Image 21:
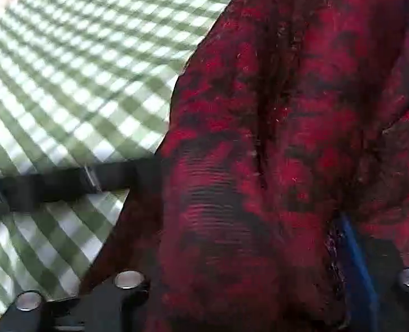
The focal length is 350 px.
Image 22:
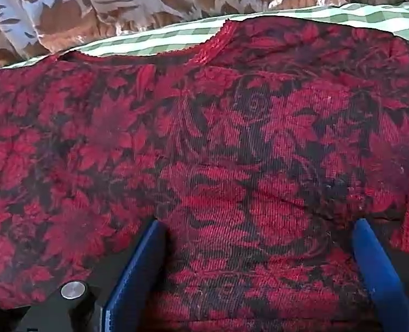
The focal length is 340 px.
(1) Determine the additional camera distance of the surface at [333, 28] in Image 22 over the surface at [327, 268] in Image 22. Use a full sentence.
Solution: Along the optical axis, the surface at [333, 28] in Image 22 is offset behind the surface at [327, 268] in Image 22 by 8.0 cm.
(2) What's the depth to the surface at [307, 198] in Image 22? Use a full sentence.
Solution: Relative to the camera, the surface at [307, 198] in Image 22 sits at a depth of 10.3 cm.
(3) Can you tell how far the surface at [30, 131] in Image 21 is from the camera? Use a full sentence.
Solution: In camera coordinates, the surface at [30, 131] in Image 21 has a depth of 30.6 cm.
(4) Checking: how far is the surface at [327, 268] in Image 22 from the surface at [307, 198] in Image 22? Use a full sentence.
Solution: Taking depth into account, the surface at [327, 268] in Image 22 and the surface at [307, 198] in Image 22 are 2.3 cm apart.
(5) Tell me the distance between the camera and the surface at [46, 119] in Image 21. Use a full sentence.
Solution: The estimated depth of the surface at [46, 119] in Image 21 from the camera is 31.3 cm.
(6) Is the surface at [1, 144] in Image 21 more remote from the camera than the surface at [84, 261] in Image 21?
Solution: yes
